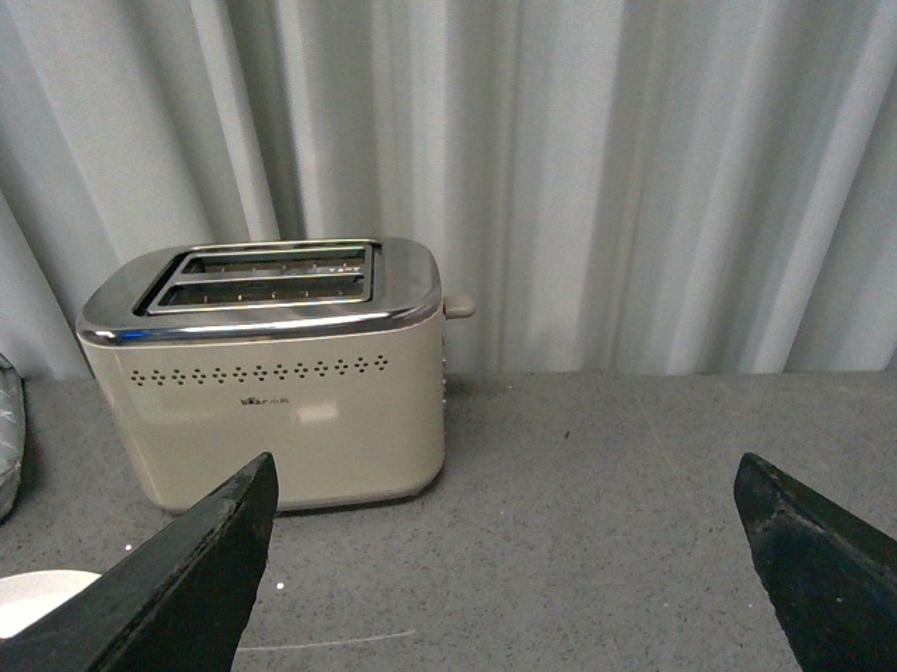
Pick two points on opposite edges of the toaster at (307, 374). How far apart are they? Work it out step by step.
Actual size ≈ 23.2 cm
Endpoints: (99, 382), (442, 369)
Size in the image = √((442 - 99)² + (382 - 369)²) = 343 px
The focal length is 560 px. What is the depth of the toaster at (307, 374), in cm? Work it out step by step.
Depth = focal length · actual size / size in the image = 560 · 23.2 / 343 = 37.9 cm
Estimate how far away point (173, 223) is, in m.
0.535
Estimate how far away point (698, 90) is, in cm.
50.4
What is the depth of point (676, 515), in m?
0.448
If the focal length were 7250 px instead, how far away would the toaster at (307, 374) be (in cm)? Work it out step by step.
Depth = focal length · actual size / size in the image = 7250 · 23.2 / 343 = 490.4 cm
